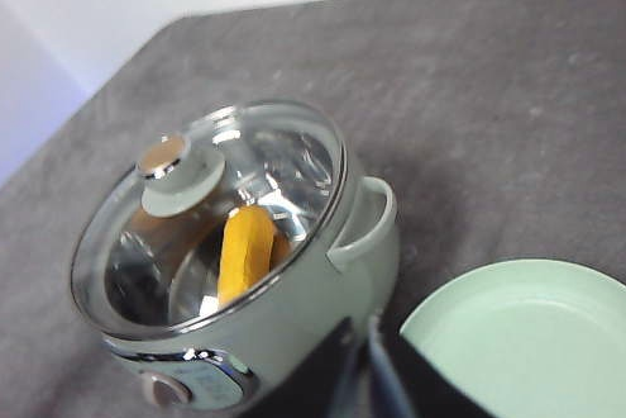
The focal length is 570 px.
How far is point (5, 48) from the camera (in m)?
1.304
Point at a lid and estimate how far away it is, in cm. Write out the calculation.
Location: (144, 272)
Edges: (112, 335), (301, 104)
Size in the image = sqrt((301 - 112)^2 + (335 - 104)^2) = 298 px
Physical size: about 23.0 cm
Depth = focal length * physical size / size in the image = 570 * 23.0 / 298 = 44.0 cm
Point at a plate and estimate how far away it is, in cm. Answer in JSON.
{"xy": [552, 345], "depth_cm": 40.4}
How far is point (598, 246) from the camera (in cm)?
44.6
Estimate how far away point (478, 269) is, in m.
0.442
